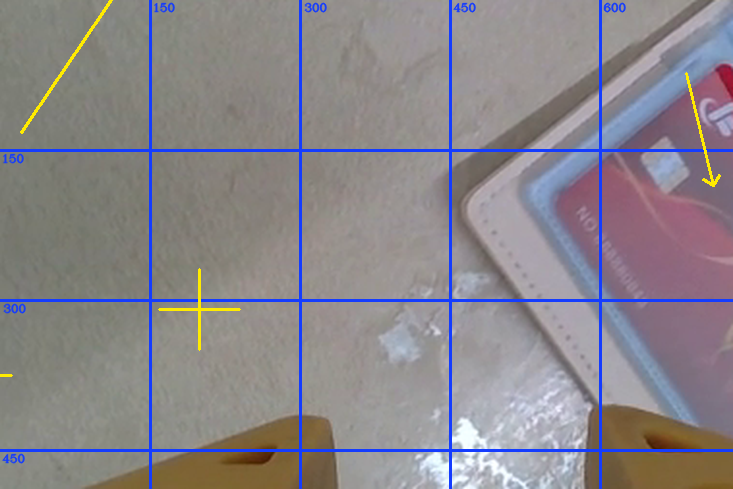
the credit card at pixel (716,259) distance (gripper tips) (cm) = 10.0
